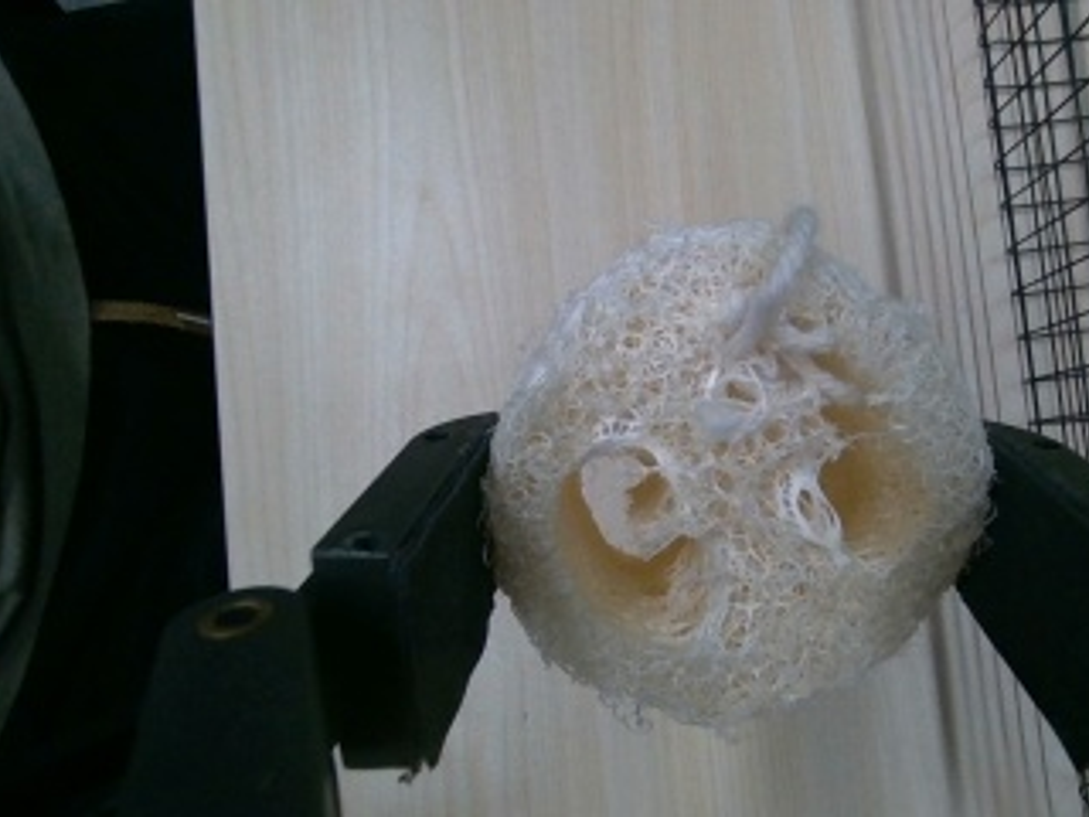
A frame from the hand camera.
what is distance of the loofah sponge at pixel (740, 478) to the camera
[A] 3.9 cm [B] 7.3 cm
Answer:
B
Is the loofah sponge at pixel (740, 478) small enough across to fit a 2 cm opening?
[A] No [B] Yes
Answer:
A
